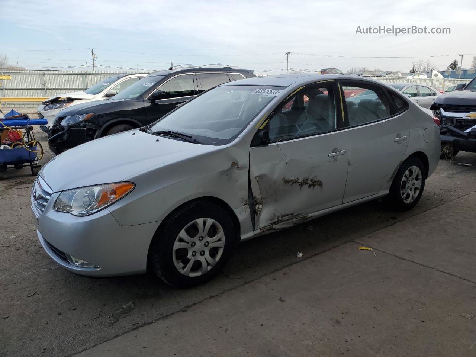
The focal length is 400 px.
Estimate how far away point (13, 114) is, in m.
7.17
